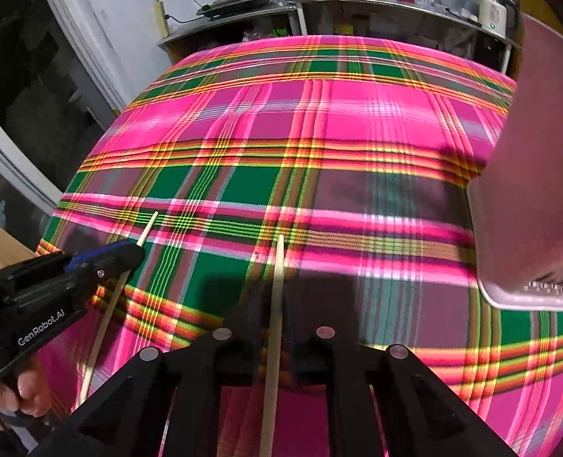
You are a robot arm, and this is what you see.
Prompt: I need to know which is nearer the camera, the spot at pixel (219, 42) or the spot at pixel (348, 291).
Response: The spot at pixel (348, 291)

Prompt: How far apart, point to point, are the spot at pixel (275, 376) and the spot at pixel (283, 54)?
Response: 15 in

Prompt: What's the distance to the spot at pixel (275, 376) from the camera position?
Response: 4 in

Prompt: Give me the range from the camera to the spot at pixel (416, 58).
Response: 10 in

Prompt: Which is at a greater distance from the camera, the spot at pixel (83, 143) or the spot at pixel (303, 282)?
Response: The spot at pixel (83, 143)

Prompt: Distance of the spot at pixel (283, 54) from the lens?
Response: 12 in

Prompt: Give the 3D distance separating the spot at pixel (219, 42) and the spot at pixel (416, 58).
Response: 47 in

